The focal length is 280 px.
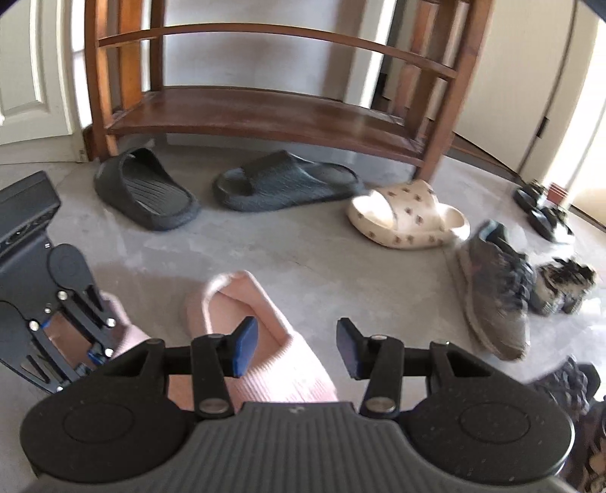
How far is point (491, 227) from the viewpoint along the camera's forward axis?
0.38 metres

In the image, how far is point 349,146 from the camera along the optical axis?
0.45 meters

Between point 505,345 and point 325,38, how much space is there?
19.09 inches

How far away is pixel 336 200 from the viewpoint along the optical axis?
0.48 m

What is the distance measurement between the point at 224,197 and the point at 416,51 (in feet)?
1.85

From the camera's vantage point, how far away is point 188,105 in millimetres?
488

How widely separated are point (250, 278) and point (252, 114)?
1.143 feet

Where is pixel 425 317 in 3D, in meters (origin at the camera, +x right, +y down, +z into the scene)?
(0.168, 0.078, 0.340)

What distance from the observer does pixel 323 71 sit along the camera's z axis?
64.8 centimetres

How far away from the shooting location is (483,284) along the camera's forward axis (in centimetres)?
33.7

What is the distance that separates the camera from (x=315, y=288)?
1.149 feet

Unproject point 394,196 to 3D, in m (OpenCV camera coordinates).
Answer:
(0.150, -0.096, 0.410)

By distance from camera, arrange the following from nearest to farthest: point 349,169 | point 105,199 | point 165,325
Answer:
point 165,325 < point 105,199 < point 349,169

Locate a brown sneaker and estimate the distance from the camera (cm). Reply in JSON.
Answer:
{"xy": [492, 296], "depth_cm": 31.9}

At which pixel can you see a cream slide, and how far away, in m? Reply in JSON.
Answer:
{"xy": [405, 216], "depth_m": 0.399}

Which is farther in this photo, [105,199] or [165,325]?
[105,199]

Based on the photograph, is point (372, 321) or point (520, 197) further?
point (520, 197)

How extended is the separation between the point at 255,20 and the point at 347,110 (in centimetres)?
36.0

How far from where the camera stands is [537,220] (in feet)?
1.88

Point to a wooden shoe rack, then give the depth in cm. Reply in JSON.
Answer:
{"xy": [265, 110], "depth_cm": 50.2}
